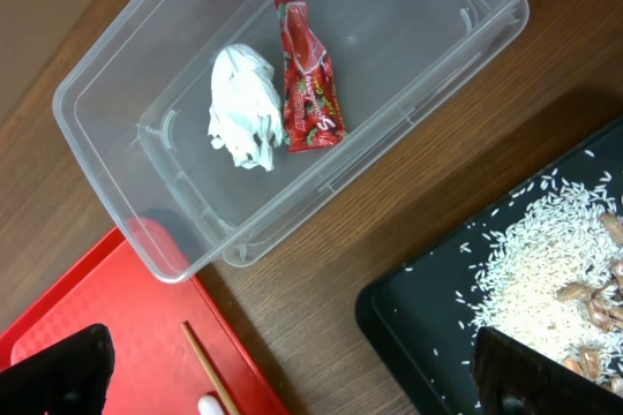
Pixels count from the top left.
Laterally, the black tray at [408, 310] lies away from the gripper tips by 9.5 centimetres right.
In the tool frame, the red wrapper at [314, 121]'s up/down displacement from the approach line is 0.6 centimetres up.
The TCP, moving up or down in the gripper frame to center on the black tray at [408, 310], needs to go 13.3 centimetres down.
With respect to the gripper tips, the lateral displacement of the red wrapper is 1.7 centimetres right.
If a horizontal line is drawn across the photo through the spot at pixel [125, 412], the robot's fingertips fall above it.
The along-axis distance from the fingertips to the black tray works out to 17.1 centimetres.
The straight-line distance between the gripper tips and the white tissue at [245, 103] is 25.9 centimetres.
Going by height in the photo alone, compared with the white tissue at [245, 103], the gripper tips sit lower.
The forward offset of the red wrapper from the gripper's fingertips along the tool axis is 24.0 centimetres.
